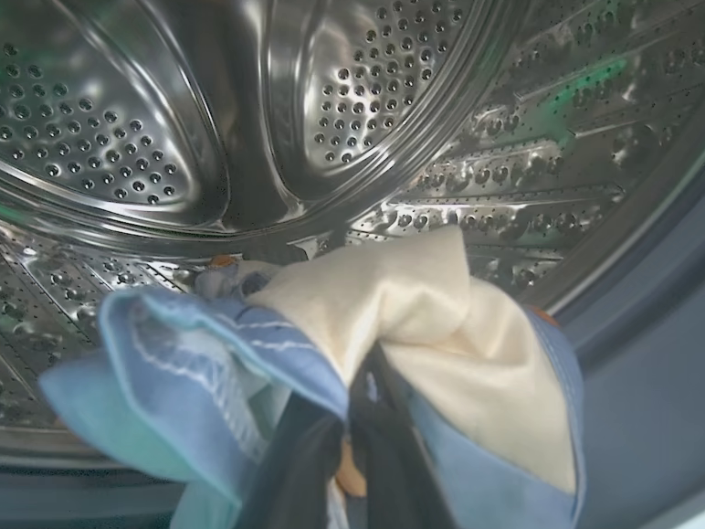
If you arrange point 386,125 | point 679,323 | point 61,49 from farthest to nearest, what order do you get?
point 386,125
point 61,49
point 679,323

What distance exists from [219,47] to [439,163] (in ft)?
0.640

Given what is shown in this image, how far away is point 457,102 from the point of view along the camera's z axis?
1.277ft

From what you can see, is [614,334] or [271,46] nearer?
[614,334]

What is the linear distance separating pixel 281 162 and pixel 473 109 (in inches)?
6.58

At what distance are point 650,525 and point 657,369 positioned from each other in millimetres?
48

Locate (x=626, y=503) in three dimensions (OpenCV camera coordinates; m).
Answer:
(0.085, 0.075, 0.140)

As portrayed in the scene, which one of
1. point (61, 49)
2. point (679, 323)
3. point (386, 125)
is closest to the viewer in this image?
point (679, 323)

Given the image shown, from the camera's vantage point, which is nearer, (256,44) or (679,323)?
(679,323)

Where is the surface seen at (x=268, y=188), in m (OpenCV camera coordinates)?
(-0.074, -0.067, 0.400)

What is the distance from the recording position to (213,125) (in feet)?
1.160

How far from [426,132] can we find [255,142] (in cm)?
15.1

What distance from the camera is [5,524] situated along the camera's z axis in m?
0.133

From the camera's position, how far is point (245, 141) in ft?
1.211

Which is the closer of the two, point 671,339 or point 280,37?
point 671,339

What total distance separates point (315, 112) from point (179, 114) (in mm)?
106

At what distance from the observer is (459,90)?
390 mm

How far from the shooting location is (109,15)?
28.9cm

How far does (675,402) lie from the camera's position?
0.143 m

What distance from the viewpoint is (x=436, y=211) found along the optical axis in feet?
1.234

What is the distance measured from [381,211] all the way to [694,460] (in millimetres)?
306

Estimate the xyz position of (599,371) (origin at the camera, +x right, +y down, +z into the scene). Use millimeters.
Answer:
(88, 38, 162)

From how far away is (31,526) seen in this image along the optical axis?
5.36 inches
